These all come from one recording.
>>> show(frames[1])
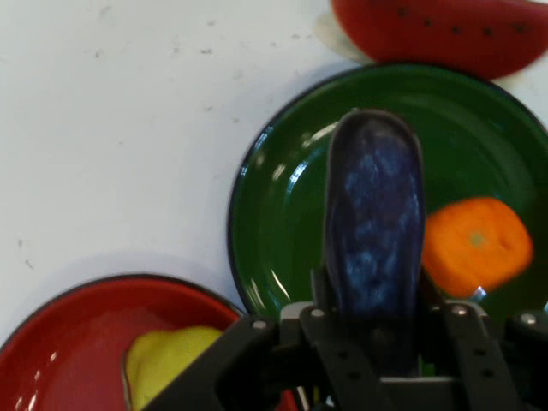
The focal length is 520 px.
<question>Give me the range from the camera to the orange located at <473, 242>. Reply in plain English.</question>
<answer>The distance from the camera to the orange located at <473, 242> is 12.2 in.</answer>
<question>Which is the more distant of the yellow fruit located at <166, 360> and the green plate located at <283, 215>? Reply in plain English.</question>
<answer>Comparing the yellow fruit located at <166, 360> with the green plate located at <283, 215>, the object at greater depth is the green plate.</answer>
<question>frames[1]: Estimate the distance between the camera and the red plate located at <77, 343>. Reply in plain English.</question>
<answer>The red plate located at <77, 343> is at a depth of 15.1 in.</answer>
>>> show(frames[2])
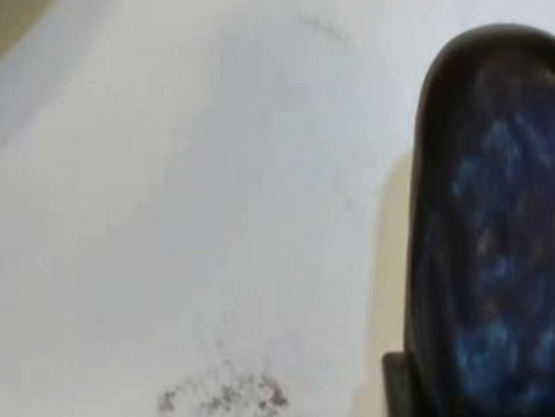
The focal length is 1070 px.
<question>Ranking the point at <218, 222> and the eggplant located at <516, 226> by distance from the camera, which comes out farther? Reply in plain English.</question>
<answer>In terms of distance to the camera, between the point at <218, 222> and the eggplant located at <516, 226> the larger belongs to the point at <218, 222>.</answer>
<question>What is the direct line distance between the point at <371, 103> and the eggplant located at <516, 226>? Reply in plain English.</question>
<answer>The estimated distance from the eggplant located at <516, 226> to the point at <371, 103> is 5.1 in.</answer>
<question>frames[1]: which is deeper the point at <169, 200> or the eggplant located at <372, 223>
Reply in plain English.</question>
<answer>Between the point at <169, 200> and the eggplant located at <372, 223>, the object deeper in the scene is the point at <169, 200>.</answer>
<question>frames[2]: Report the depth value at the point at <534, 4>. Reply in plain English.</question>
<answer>The z-distance from the camera to the point at <534, 4> is 11.2 in.</answer>
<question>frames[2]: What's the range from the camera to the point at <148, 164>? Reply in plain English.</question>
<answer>The point at <148, 164> appears at a camera distance of 11.5 in.</answer>
